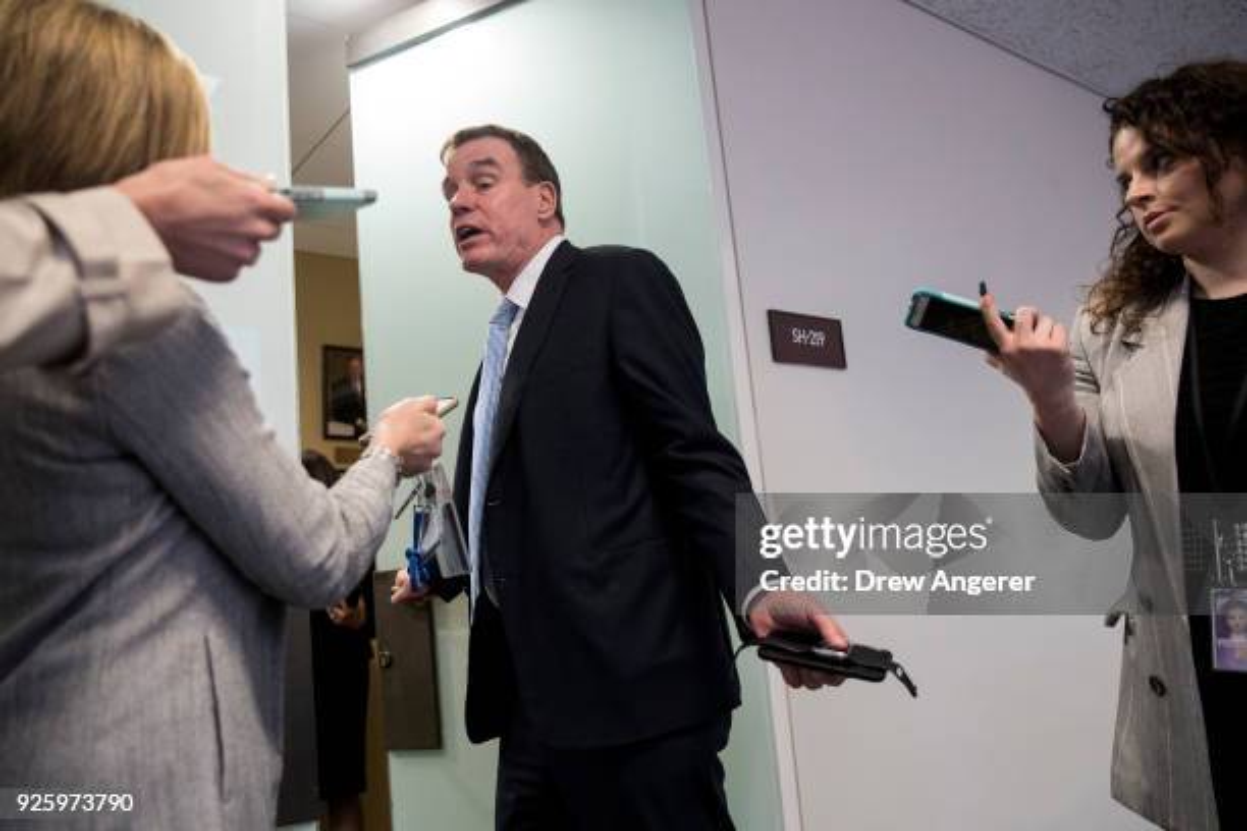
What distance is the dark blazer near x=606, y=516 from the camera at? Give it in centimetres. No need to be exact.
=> around 195 cm
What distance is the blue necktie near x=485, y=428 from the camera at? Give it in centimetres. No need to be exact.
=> around 216 cm
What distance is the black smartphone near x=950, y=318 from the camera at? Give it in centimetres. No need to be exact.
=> around 180 cm
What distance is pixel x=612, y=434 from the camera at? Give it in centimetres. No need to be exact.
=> around 199 cm
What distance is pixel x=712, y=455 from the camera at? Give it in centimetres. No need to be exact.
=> around 194 cm
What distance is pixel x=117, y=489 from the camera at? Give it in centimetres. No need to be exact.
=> around 135 cm
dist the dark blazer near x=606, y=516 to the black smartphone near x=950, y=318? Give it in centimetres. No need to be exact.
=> around 50 cm
